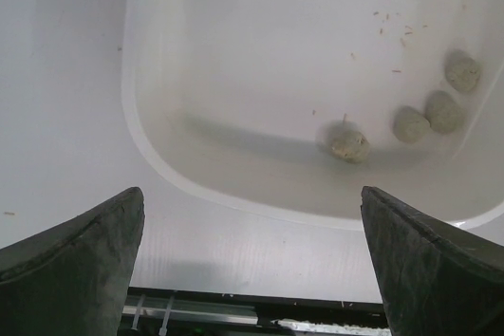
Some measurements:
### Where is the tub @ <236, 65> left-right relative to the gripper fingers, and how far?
left 0.015 meters

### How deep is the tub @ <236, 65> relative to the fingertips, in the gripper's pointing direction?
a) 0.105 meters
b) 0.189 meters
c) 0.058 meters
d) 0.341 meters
b) 0.189 meters

